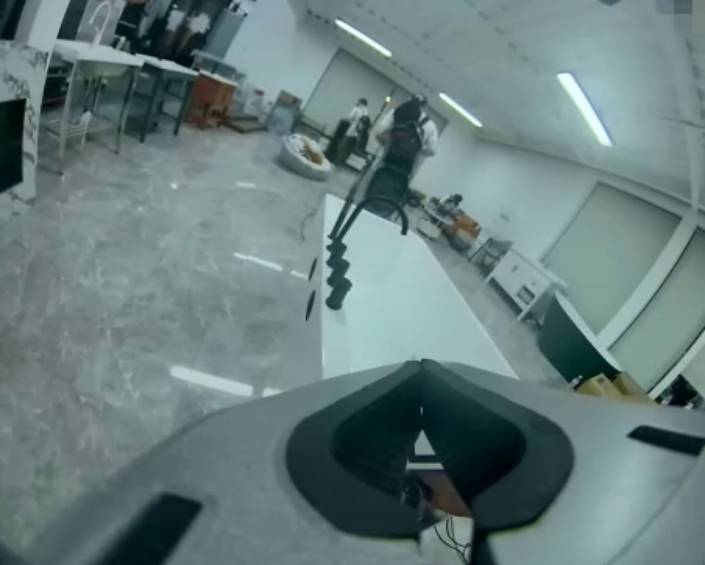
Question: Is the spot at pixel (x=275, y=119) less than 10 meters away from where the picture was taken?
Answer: yes

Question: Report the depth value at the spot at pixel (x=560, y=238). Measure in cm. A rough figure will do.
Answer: about 286 centimeters

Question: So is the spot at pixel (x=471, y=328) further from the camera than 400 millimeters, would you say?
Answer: yes

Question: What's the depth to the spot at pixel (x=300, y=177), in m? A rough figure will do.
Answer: about 3.29 meters

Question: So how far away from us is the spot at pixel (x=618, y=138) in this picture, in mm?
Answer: about 1373 millimeters

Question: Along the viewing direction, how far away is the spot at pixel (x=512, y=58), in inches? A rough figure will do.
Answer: about 65 inches

